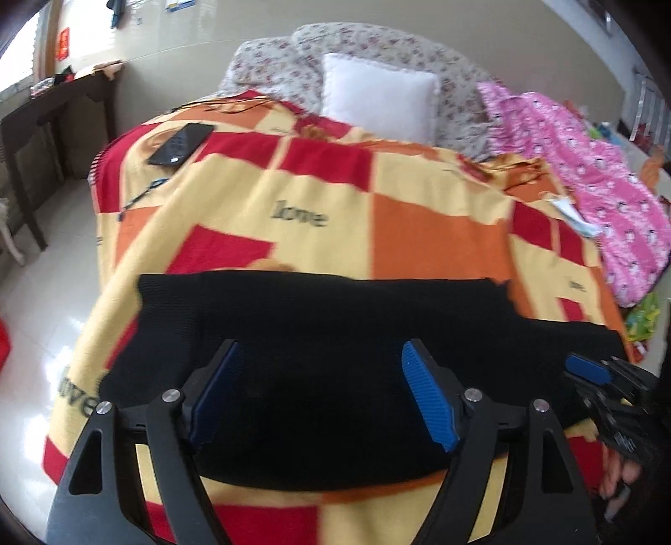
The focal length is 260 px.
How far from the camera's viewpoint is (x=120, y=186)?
374 millimetres

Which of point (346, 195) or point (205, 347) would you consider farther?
point (346, 195)

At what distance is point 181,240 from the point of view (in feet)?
0.714

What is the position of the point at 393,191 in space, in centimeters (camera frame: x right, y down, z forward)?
(8.6, -10.0, 29.4)

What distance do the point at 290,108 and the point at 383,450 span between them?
81.0cm

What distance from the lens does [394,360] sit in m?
0.150

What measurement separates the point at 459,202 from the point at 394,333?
234 millimetres

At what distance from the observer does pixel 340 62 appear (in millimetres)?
649

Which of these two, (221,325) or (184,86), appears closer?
(221,325)

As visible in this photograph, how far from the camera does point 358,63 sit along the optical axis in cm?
64.4

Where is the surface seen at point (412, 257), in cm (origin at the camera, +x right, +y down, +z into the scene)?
(9.2, -1.7, 25.3)

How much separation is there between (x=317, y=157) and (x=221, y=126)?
13.58 inches

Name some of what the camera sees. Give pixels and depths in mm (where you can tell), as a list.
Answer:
- pink penguin-print quilt (587, 176)
- dark wooden desk (37, 122)
- black phone (180, 144): 383 mm
- white pillow (377, 97): 650 mm

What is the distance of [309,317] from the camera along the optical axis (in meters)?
0.162

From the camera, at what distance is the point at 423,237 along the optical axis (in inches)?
10.66

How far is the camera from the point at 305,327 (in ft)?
0.516

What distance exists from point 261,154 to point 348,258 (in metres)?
0.176

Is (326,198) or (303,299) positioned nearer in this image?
(303,299)
